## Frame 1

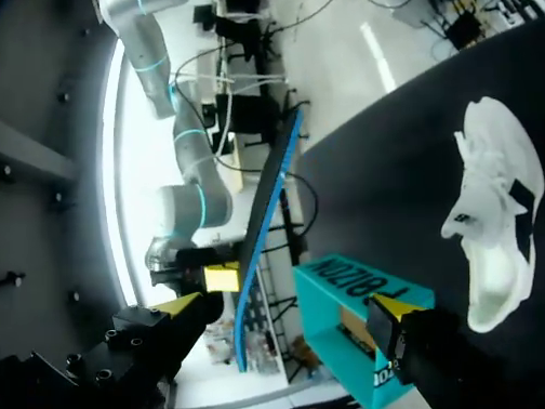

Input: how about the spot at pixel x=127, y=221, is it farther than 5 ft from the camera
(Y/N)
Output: Y
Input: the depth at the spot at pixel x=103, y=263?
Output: 7.8 ft
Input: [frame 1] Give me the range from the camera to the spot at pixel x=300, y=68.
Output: 7.2 ft
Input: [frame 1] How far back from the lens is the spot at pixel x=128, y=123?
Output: 9.1 ft
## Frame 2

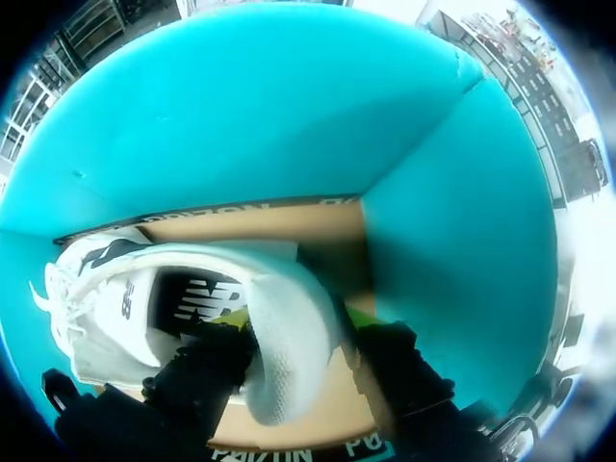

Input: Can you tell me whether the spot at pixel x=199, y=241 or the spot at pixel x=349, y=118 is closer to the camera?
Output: the spot at pixel x=349, y=118
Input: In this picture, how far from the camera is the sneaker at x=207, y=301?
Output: 0.4 ft
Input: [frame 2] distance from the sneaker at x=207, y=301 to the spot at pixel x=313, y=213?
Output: 0.3 ft
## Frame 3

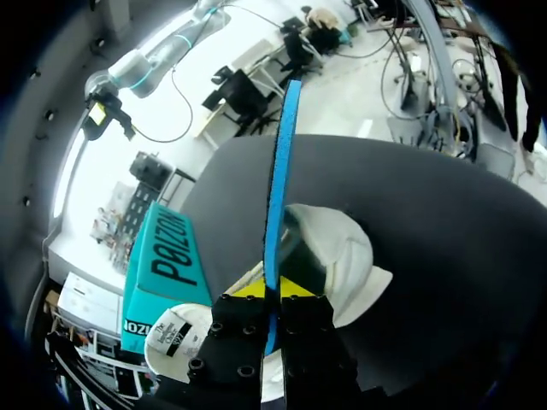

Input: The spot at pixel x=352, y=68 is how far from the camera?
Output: 5.9 ft
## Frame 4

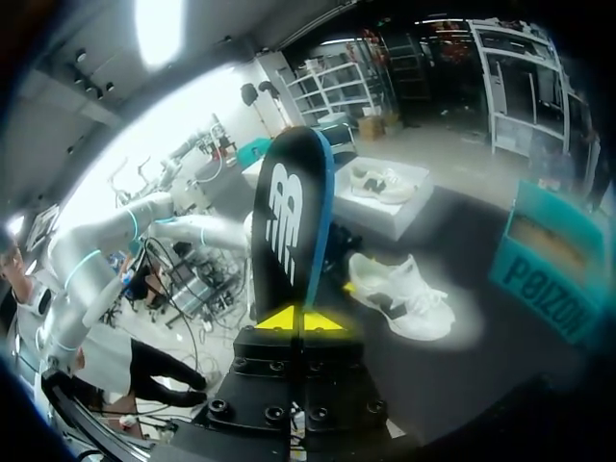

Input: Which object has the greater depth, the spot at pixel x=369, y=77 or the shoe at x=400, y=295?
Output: the spot at pixel x=369, y=77
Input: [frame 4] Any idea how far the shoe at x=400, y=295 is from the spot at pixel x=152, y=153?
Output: 14.6 ft
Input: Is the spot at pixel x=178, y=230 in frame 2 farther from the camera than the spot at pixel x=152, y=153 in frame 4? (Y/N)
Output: N
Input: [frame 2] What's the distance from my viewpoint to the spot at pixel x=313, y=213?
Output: 0.5 ft
